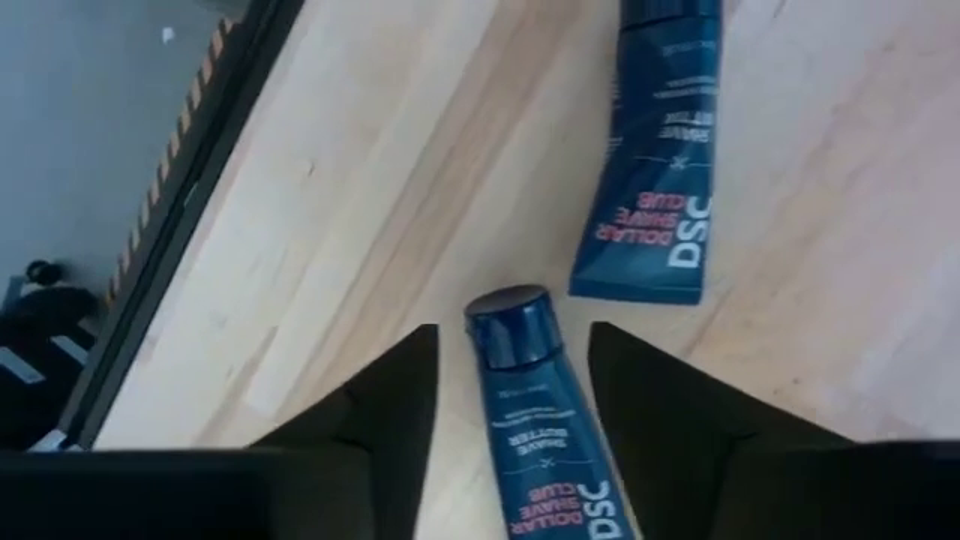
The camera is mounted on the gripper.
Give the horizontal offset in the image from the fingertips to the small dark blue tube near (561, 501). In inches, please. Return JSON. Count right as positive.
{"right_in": 0.7}
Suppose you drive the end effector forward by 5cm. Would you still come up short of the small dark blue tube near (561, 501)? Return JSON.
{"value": false}
